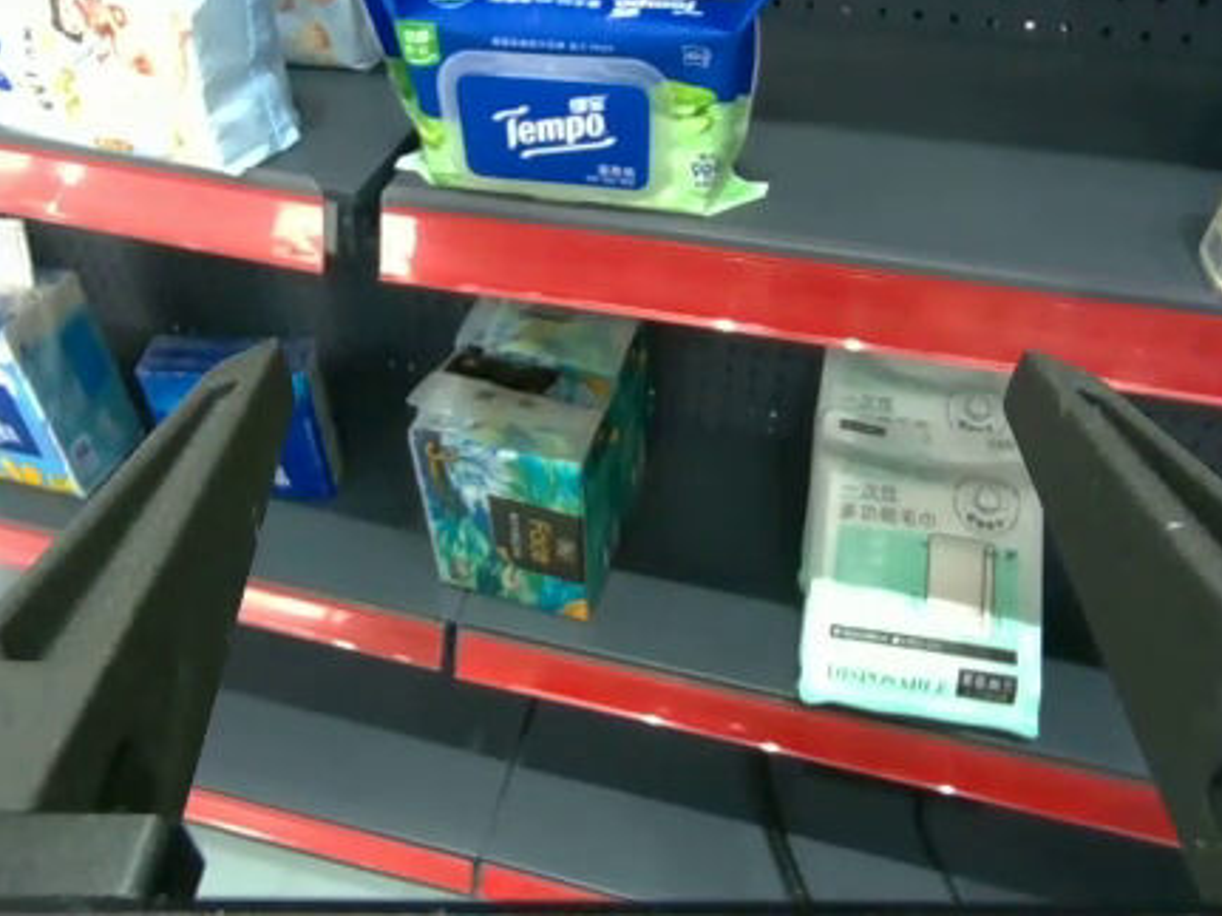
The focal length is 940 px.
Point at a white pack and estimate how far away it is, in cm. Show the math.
Location: (920, 562)
Endpoints: (806, 531), (1043, 556)
Apparent size = √((1043 - 806)² + (556 - 531)²) = 238 px
True size ≈ 17.5 cm
Distance from the camera = focal length × true size / apparent size = 940 × 17.5 / 238 = 69.1 cm
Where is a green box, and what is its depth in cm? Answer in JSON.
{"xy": [525, 477], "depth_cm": 64.4}
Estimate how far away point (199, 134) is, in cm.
47.4
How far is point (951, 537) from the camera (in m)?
0.71
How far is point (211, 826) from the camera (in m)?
0.96
